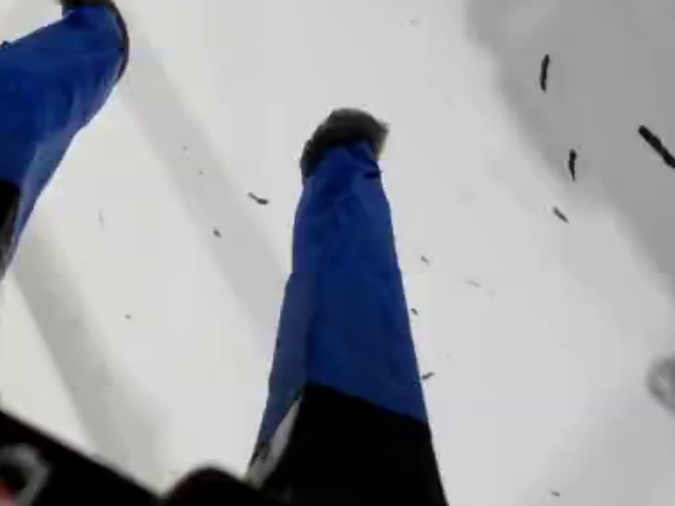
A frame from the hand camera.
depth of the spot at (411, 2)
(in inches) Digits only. 11.9
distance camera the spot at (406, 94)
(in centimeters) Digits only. 31.2
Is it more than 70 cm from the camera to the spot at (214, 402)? No.
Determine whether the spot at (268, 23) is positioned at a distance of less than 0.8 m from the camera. Yes.
